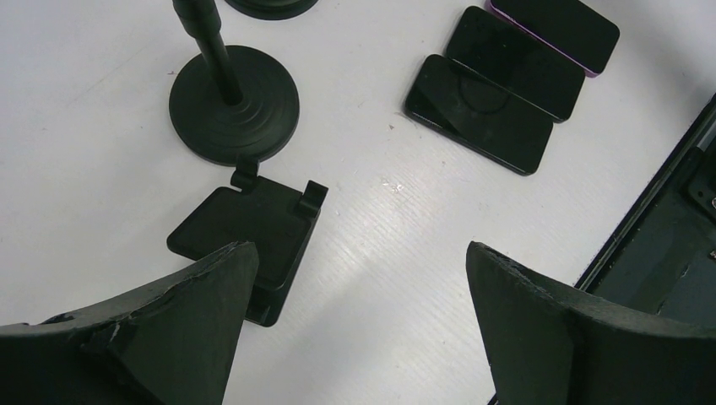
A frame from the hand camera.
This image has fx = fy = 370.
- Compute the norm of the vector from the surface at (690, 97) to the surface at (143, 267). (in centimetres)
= 58.4
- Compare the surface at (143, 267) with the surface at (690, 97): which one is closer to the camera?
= surface at (143, 267)
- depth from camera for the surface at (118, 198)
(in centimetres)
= 31.1
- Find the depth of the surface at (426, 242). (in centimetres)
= 33.8
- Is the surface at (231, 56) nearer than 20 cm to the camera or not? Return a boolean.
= false
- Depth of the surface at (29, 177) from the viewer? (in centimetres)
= 30.6
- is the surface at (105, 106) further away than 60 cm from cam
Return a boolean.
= false
